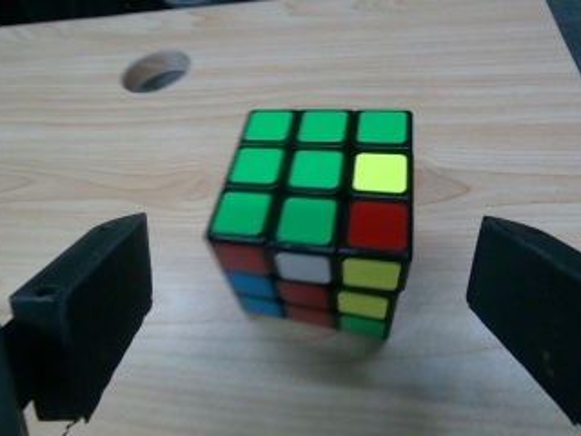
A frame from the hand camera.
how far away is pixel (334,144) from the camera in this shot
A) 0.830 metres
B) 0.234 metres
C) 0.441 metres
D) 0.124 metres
D
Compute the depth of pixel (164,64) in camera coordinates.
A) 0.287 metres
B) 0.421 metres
A
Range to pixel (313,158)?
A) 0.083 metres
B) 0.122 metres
B
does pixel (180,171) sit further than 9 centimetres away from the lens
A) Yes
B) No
A
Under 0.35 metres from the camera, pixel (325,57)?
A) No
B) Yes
B
